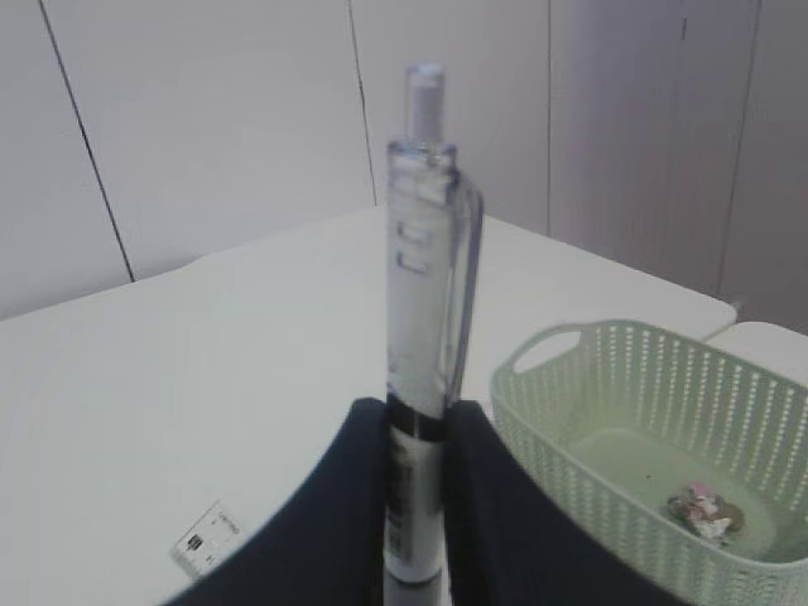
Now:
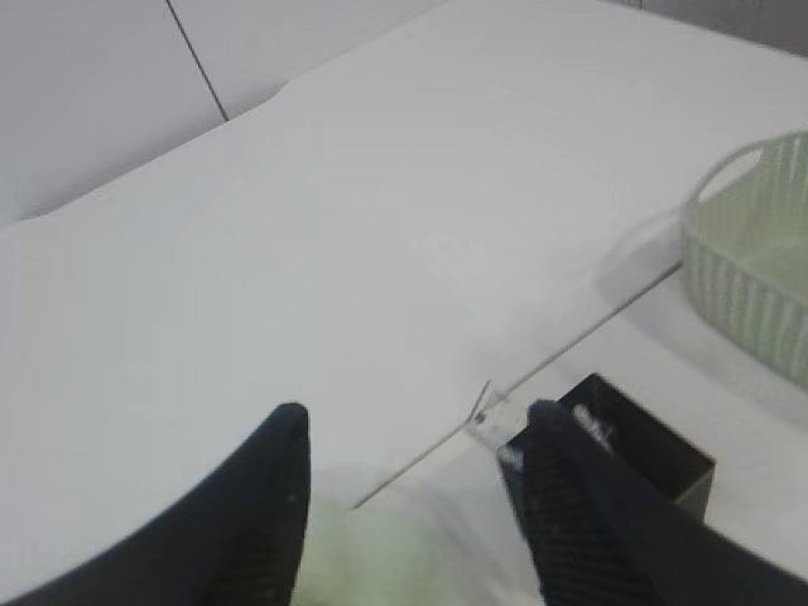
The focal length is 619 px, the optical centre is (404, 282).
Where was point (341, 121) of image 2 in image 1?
[238, 291]
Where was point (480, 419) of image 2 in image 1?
[194, 544]
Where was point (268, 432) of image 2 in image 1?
on the gripper
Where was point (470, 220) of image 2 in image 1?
[327, 386]
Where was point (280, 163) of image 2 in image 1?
[166, 321]
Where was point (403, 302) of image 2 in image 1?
[232, 459]
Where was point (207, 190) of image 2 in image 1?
[84, 338]
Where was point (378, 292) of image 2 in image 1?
[210, 447]
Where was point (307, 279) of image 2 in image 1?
[143, 429]
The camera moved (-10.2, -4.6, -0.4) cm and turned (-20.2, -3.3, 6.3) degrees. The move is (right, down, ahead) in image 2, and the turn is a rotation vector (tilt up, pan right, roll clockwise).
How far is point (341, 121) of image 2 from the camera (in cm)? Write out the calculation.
Match in image 1: (238, 291)
Lens distortion: small
With the camera's turn undone = (238, 291) rotated by (20.2, 3.3, -6.3) degrees = (258, 84)
Parallax in x = 258 - 341 = -83 px
Pixels from centre = 258 - 404 = -146 px
Depth = (focal length * move right - pixels from centre * move ahead) / parallax = (619 * (-10.2) - (-146) * (-0.4)) / (-83) = (-6313.8 - 58.4) / (-83) = -6372.2 / (-83) = 76.8 cm
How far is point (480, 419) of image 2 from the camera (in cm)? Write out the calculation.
Match in image 1: (194, 544)
Lens distortion: small
With the camera's turn undone = (194, 544) rotated by (20.2, 3.3, -6.3) degrees = (264, 327)
Parallax in x = 264 - 480 = -216 px
Pixels from centre = 264 - 404 = -140 px
Depth = (focal length * move right - pixels from centre * move ahead) / parallax = (619 * (-10.2) - (-140) * (-0.4)) / (-216) = (-6313.8 - 56) / (-216) = -6369.8 / (-216) = 29.5 cm
